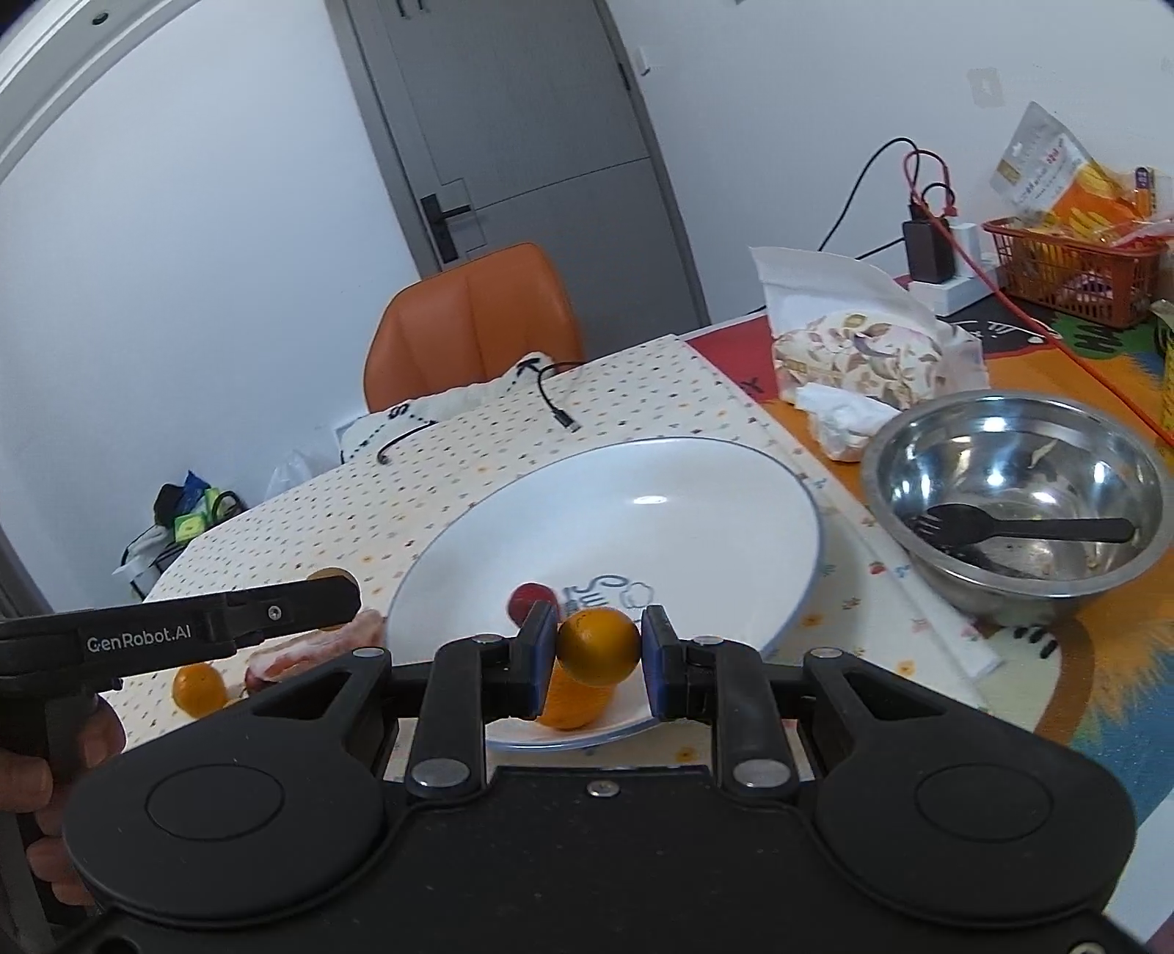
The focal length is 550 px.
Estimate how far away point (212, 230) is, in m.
1.38
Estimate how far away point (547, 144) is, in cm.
153.5
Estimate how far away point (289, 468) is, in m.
1.60
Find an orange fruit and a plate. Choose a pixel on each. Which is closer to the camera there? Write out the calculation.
Orange fruit: at (596, 647), depth ≈ 12.2 cm
Plate: at (703, 528), depth ≈ 28.1 cm
Comparison: 12.2 < 28.1
Answer: orange fruit
